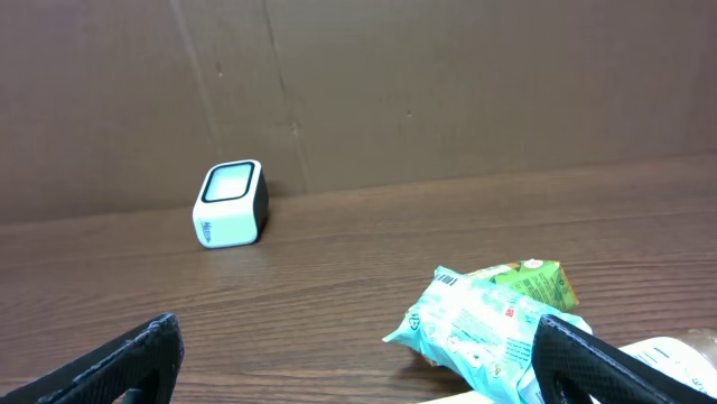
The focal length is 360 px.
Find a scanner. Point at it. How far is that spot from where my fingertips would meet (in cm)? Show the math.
Where the fingertips would meet: at (354, 334), depth ≈ 9.5 cm
Scanner: at (230, 204), depth ≈ 51.1 cm
Forward = object depth − fingertip depth = 51.1 − 9.5 = 41.6 cm
Right of the fingertips ≈ -17.6 cm
Down from the fingertips ≈ -2.8 cm
Straight-line distance = √(forward² + right² + down²) = √(41.6² + (-17.6)² + (-2.8)²) = 45.3 cm
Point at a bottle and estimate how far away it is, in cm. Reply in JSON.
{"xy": [672, 357], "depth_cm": 22.1}
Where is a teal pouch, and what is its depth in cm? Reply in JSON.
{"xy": [487, 326], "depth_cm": 24.8}
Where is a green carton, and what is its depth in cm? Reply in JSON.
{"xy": [536, 281], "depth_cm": 29.0}
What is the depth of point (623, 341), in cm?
28.8
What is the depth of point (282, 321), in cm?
37.0
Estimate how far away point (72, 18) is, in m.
0.58
